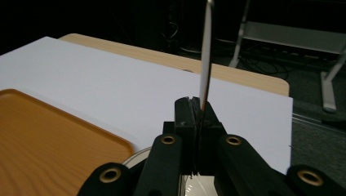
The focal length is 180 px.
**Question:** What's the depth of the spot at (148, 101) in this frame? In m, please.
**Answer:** The spot at (148, 101) sits about 0.38 m away.

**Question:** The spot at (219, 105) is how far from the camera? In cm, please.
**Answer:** It's 36 cm away.

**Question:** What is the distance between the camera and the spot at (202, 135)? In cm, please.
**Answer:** It's roughly 7 cm from the lens.

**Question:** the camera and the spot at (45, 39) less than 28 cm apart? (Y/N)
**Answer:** N.

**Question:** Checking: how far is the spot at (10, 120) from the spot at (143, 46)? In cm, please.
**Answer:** Around 136 cm, point to point.

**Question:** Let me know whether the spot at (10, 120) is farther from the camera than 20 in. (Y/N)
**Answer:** N.

